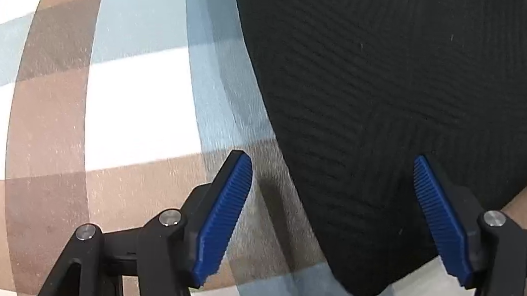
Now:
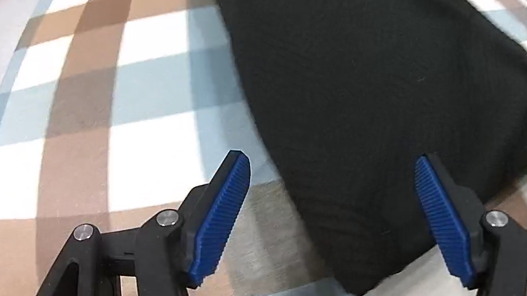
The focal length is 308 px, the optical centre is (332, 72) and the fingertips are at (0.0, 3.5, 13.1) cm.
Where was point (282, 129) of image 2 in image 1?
[284, 80]
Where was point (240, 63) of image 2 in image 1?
out of view
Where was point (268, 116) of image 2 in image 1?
[270, 61]
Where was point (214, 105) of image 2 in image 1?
[210, 41]
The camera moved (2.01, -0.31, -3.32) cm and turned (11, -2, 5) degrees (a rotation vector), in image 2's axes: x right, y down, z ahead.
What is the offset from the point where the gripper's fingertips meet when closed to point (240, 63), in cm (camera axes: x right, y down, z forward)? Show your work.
In image 1: out of view, so can't triangulate
Depth ≈ 20.8 cm
Right of the camera ≈ -6.4 cm
Down from the camera ≈ -0.6 cm
From the fingertips = (right, down, depth) - fingertips = (-6.4, -0.6, 20.8) - (0.0, 3.5, 13.1) = (-6.4, -4.1, 7.7) cm
Between the fingers? no
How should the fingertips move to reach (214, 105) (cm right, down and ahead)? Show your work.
In image 1: (210, 41)
Lens distortion: too large to triangulate
Depth ≈ 22.1 cm
Right of the camera ≈ -9.0 cm
Down from the camera ≈ 2.5 cm
From the fingertips = (right, down, depth) - fingertips = (-9.0, 2.5, 22.1) - (0.0, 3.5, 13.1) = (-9.0, -1.0, 9.0) cm
Between the fingers? no
